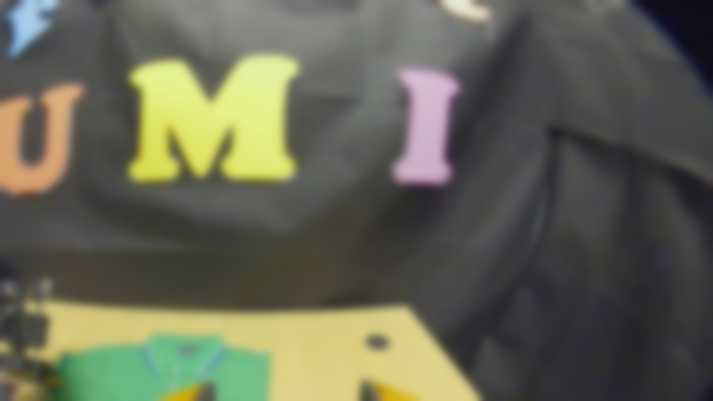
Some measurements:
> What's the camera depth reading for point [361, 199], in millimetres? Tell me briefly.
Close to 693 millimeters.
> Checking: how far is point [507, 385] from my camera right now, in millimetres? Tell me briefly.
Somewhere near 785 millimeters.
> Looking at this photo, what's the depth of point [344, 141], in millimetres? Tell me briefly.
Depth: 665 millimeters.
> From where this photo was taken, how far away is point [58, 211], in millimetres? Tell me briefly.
I'd say 466 millimeters.
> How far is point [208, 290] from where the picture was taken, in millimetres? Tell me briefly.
The camera is 631 millimeters from point [208, 290].
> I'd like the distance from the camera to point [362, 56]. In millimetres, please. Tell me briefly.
That's 658 millimeters.
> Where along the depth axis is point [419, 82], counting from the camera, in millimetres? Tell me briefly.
Somewhere near 692 millimeters.
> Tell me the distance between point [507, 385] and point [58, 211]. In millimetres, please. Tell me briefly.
Looks like 1423 millimeters.
